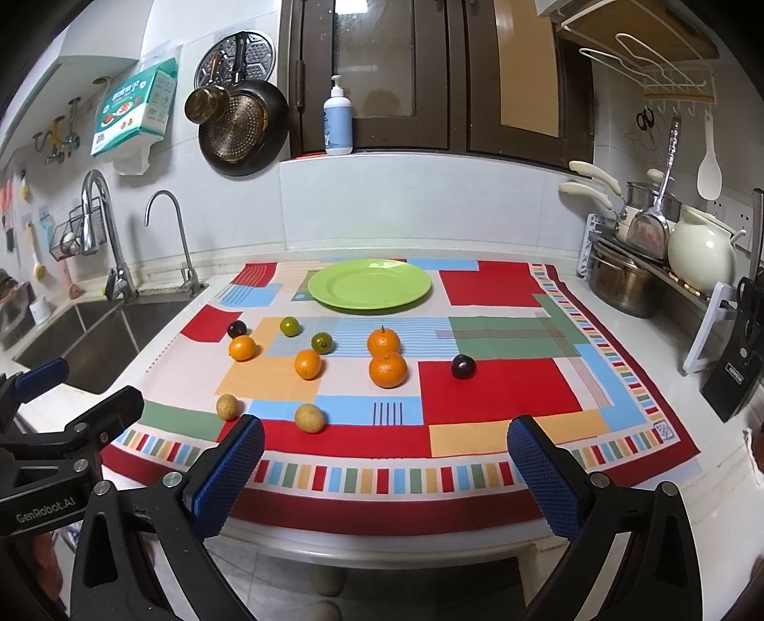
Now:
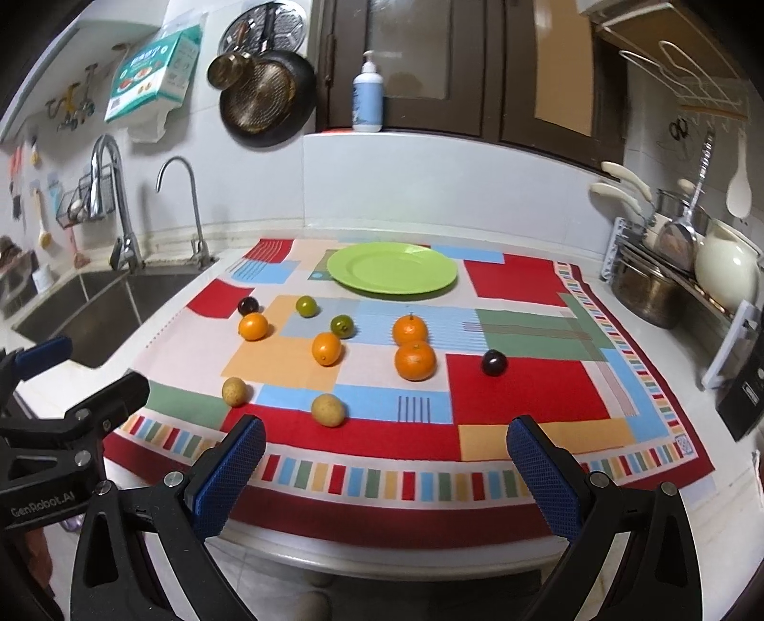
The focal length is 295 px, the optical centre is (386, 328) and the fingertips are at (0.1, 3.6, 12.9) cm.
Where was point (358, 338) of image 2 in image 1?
[337, 353]
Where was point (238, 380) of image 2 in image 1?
[230, 396]
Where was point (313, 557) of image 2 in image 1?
[303, 547]
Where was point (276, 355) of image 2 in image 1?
[263, 373]
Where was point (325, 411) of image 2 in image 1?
[306, 419]
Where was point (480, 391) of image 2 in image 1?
[450, 394]
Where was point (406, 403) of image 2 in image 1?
[380, 408]
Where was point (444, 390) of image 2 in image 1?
[416, 395]
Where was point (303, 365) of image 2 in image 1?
[287, 380]
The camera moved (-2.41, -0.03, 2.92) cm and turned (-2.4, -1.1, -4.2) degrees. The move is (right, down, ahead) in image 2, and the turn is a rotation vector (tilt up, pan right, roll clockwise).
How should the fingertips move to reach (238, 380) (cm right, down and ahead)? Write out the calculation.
In image 1: (230, 396)
Lens distortion: too large to triangulate
Depth: about 24.7 cm
Right of the camera: about -13.8 cm
Down from the camera: about 4.8 cm
Offset = (right, down, depth) - fingertips = (-13.8, 4.8, 24.7) - (0.1, 3.6, 12.9) = (-13.9, 1.2, 11.8) cm
Between the fingers? no
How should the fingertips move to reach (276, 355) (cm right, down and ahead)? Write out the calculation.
In image 1: (263, 373)
Lens distortion: small
Corrected for the turn = (263, 373) rotated by (2.4, 1.1, 4.2) degrees = (268, 351)
Shift in x = 268 - 276 = -8 px, too small to triangulate
Depth: about 31.0 cm
Right of the camera: about -12.2 cm
Down from the camera: about 3.0 cm
Offset = (right, down, depth) - fingertips = (-12.2, 3.0, 31.0) - (0.1, 3.6, 12.9) = (-12.3, -0.6, 18.1) cm
Between the fingers? no
